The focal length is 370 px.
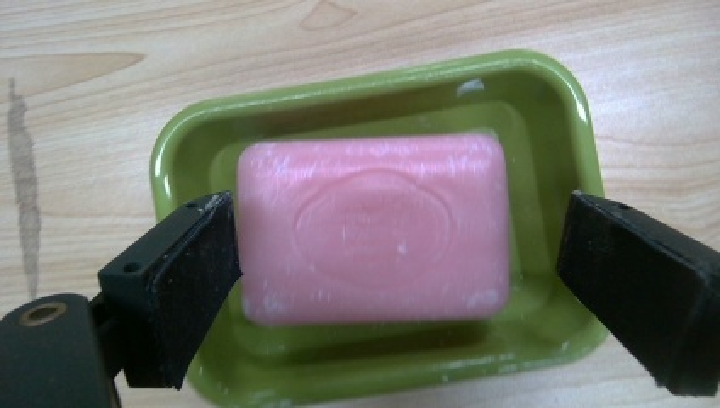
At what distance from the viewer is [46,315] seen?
6.0 cm

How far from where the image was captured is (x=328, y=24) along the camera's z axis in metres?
0.143

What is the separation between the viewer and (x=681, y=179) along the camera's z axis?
140 mm

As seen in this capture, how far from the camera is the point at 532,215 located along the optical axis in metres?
0.127

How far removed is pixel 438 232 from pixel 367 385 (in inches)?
1.93

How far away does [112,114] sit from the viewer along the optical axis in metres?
0.144

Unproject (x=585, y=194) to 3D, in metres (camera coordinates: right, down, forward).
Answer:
(0.053, -0.002, 0.087)

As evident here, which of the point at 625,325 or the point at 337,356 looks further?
the point at 337,356

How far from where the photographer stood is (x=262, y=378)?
4.43 inches

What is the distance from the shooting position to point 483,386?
140 mm

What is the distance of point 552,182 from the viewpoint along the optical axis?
11.8 centimetres

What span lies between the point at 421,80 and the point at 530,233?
6.5cm

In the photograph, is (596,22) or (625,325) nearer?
(625,325)

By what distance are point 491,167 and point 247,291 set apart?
0.251 feet

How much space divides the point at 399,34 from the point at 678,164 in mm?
117

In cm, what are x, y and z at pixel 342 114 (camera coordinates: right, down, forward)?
(-0.6, -2.9, 11.8)

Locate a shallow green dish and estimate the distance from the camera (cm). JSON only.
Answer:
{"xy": [182, 148], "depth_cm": 11.2}

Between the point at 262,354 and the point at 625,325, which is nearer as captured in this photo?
the point at 625,325
